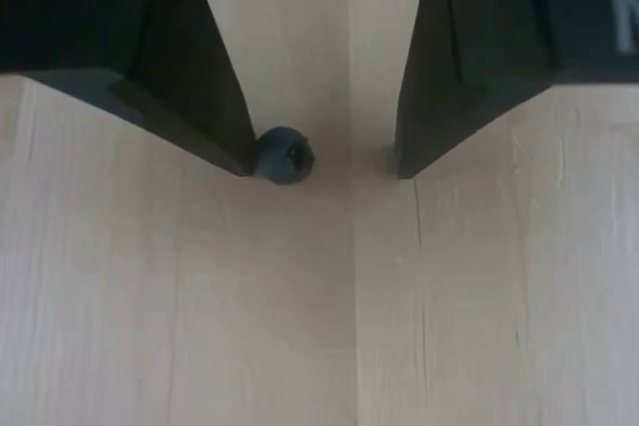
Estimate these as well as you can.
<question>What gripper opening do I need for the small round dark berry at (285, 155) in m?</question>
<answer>0.014</answer>
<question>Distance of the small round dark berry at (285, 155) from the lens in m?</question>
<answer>0.093</answer>
